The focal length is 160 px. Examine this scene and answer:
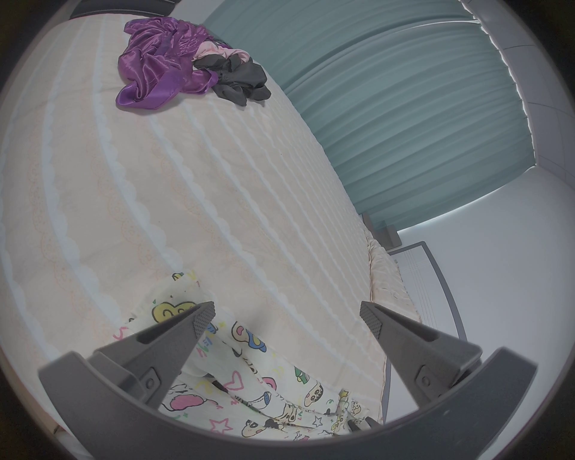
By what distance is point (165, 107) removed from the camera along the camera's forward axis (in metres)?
0.167

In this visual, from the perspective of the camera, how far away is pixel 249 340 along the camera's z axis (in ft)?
0.494

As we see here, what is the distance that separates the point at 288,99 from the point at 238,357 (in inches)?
53.55

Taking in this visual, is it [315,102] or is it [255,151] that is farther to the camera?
[315,102]

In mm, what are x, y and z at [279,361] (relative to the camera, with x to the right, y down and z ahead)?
(-10, 176, 170)

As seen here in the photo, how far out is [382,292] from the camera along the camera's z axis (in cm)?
64.5

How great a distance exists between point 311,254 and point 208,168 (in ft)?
0.879

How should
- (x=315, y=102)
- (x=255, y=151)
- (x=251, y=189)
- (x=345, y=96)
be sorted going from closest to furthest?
(x=251, y=189)
(x=255, y=151)
(x=345, y=96)
(x=315, y=102)

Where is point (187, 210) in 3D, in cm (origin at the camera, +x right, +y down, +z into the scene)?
(-11.8, -2.3, 16.4)

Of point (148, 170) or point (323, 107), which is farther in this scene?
point (323, 107)

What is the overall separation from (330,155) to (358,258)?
1014 mm

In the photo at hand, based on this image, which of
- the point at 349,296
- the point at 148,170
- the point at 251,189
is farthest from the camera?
the point at 349,296

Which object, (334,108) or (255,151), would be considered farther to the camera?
(334,108)

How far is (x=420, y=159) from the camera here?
1.022 metres

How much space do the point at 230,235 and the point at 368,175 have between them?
1447 mm

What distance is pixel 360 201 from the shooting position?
57.79 inches

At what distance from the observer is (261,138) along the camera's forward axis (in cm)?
37.1

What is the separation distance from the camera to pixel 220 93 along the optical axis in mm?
283

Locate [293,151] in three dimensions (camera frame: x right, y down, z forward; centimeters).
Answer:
(2.5, -28.6, 52.6)

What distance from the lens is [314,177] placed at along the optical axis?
600mm

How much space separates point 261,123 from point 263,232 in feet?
1.178

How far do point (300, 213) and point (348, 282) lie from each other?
0.291m

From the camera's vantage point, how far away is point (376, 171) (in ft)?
4.053
